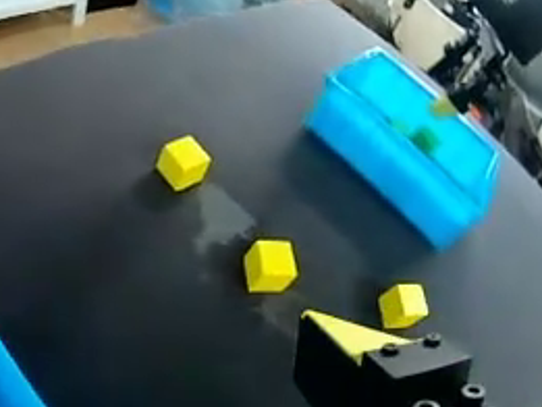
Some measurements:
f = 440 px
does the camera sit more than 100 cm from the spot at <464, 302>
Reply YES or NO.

NO.

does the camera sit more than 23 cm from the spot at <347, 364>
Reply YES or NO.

NO.

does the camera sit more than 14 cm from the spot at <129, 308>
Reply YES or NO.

YES.

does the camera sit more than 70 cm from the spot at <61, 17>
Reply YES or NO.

YES.

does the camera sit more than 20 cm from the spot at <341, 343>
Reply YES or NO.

NO.

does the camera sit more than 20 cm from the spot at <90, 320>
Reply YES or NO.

YES.

